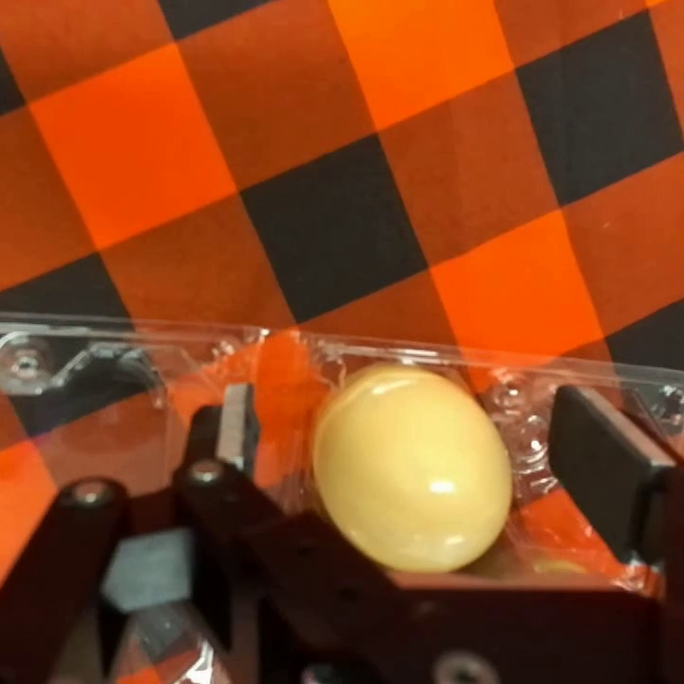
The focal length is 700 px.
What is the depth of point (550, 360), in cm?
20.4
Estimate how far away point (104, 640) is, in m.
0.10
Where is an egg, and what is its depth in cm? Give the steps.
Position in the image: (409, 457)
Endpoints: (335, 393), (488, 546)
Span in the image = √((488 - 335)² + (546 - 393)²) = 216 px
Real span ≈ 4.8 cm
Depth = focal length · real span / span in the image = 700 · 4.8 / 216 = 15.6 cm
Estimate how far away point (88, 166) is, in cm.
18.2
